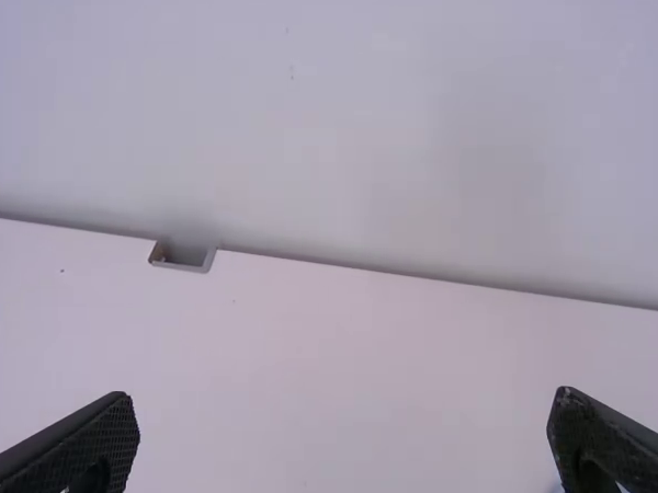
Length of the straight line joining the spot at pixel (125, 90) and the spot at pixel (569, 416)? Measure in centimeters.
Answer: 37.0cm.
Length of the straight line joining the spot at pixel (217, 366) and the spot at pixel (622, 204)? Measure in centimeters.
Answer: 37.5cm.
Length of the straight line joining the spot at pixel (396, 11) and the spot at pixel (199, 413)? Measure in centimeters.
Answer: 33.4cm.
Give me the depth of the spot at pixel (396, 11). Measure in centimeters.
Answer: 26.5cm.
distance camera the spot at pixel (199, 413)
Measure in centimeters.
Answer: 35.6cm.
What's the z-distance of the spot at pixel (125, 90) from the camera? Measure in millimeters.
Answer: 345mm.
